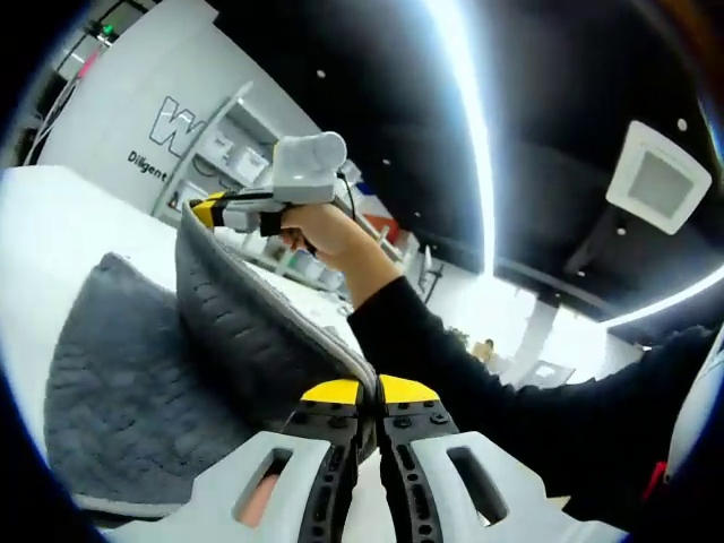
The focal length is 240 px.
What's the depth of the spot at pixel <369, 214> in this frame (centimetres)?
approx. 470.4 centimetres
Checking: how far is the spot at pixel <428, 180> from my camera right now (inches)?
approx. 136.0 inches
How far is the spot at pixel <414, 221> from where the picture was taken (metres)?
approx. 5.068 metres
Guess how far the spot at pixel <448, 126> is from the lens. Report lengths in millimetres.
approx. 2249 millimetres
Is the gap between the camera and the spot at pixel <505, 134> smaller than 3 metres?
yes
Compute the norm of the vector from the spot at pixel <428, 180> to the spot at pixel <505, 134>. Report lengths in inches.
approx. 63.7 inches
